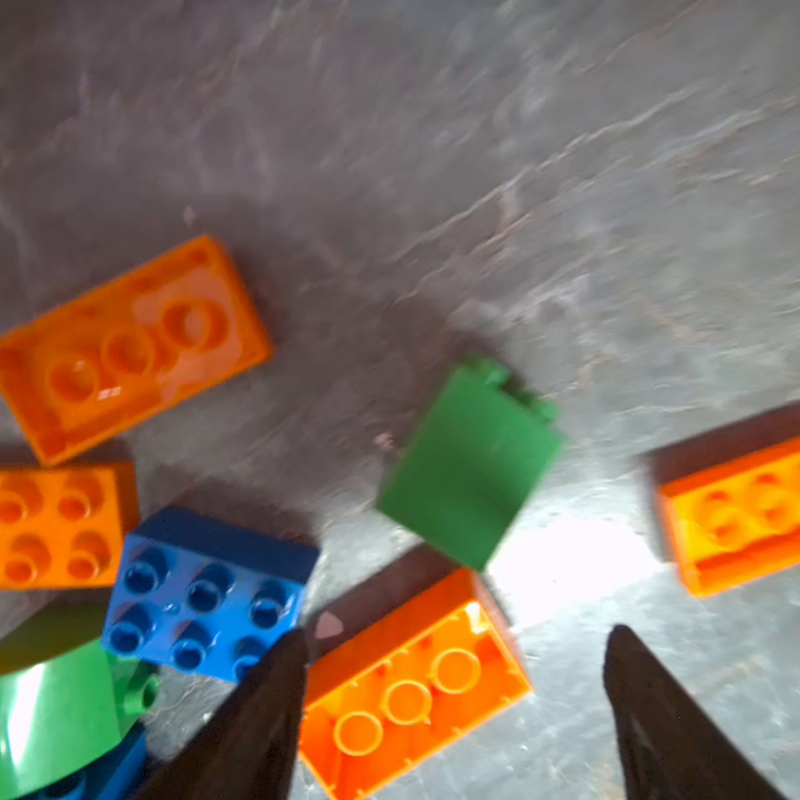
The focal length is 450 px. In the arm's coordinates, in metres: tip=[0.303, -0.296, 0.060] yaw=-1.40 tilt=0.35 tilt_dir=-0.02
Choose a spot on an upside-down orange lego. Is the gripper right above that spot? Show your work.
Upside-down orange lego: at (409, 685)
Spot straight below the gripper: (440, 546)
Error right in the image ≈ -0.010 m
Error up in the image ≈ -0.036 m
Image right, in the arm's axes = (cos(yaw), sin(yaw)) = (cos(-1.40), sin(-1.40)) = (0.170, -0.985)
Image up, in the arm's axes = (-sin(yaw), cos(yaw)) = (0.985, 0.170)
Move = error right * image right + error up * image up = -0.010 * (0.170, -0.985) + (-0.036) * (0.985, 0.170) = (-0.037, 0.004) m
New position = tip + move = (0.303, -0.296) + (-0.037, 0.004) = (0.266, -0.292) m
Length of the move = sqrt((-0.037)^2 + 0.004^2) = 0.037 m
Lined up (within 0.02 m)? 0.037 >= 0.02, so no
